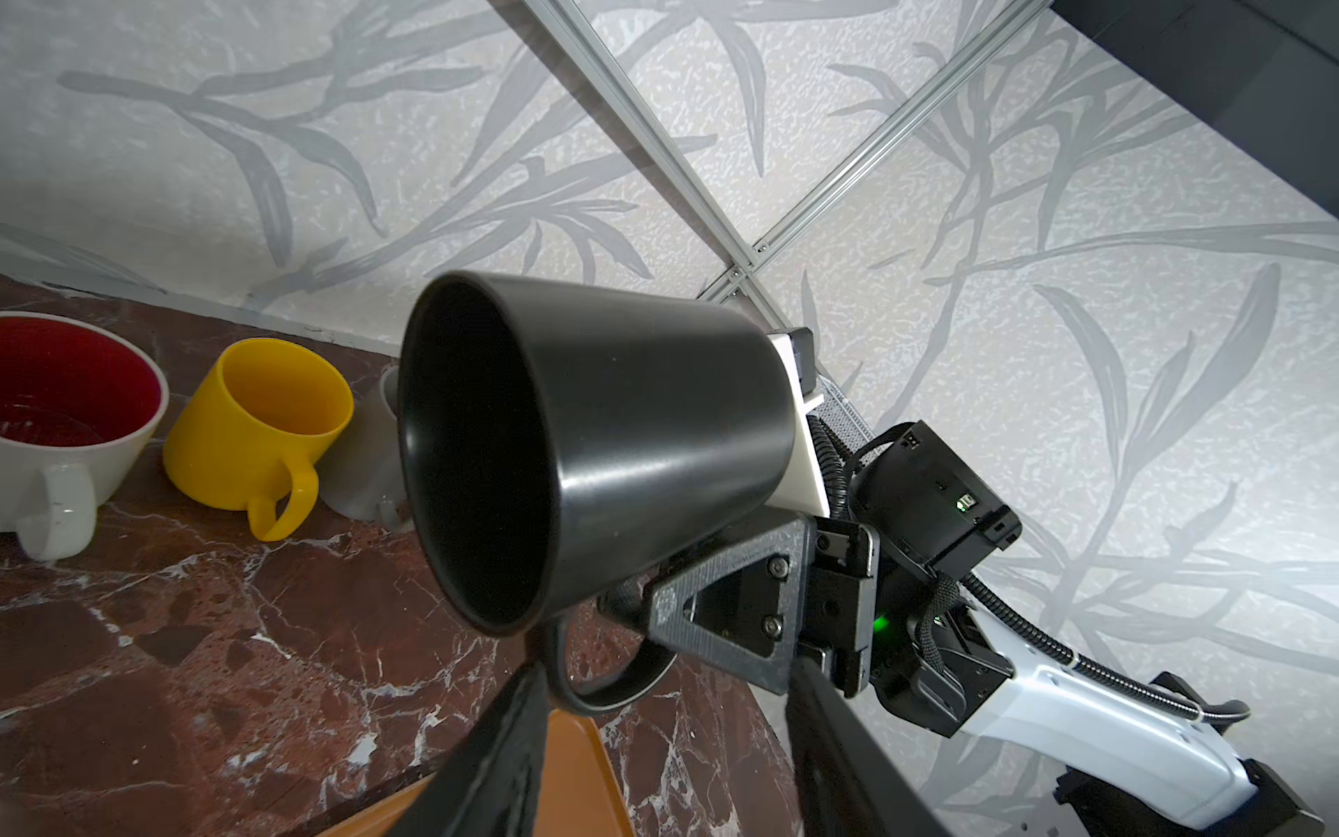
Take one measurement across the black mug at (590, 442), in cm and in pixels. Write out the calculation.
True size ~ 10.4 cm
Edge pixels: (555, 696), (612, 290)
Size in pixels = sqrt((612 - 555)**2 + (696 - 290)**2) = 410 px
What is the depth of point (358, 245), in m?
0.488
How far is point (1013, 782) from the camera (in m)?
0.656
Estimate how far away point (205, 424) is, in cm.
30.0
